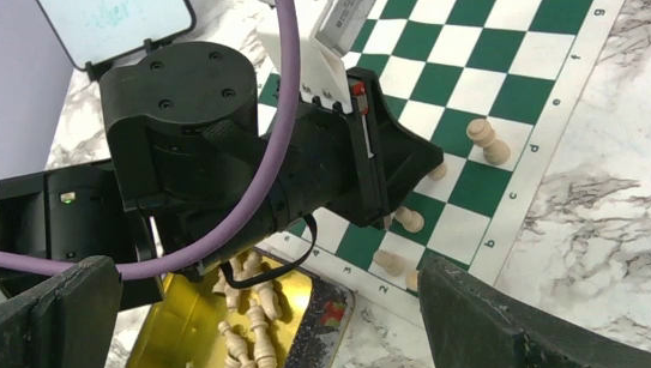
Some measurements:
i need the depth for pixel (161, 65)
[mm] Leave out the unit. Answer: 232
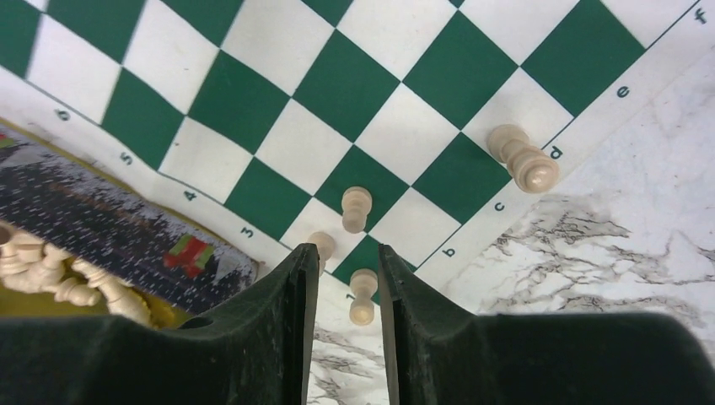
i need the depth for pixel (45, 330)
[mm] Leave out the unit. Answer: 34
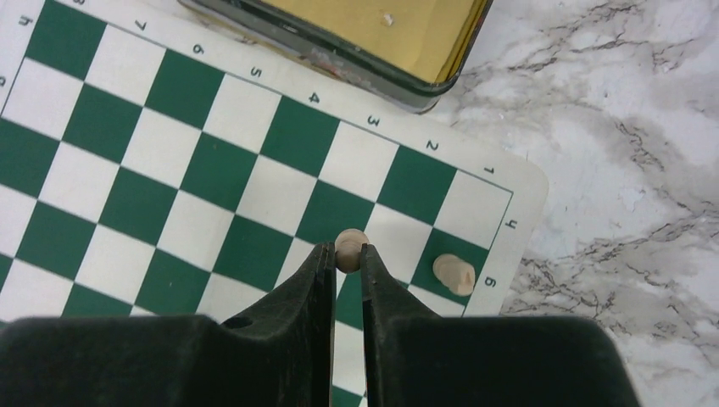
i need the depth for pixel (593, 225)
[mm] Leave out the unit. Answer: 224
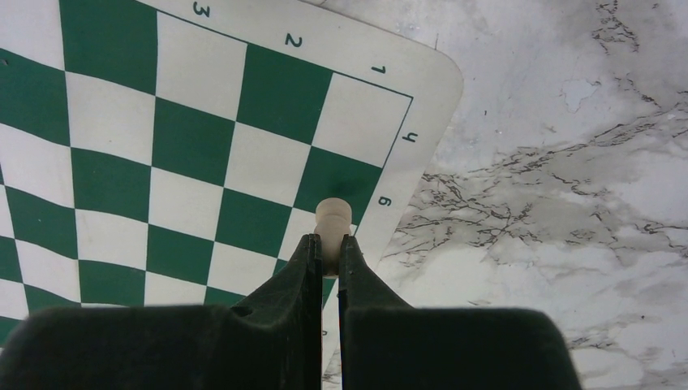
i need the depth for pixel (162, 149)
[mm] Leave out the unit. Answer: 172
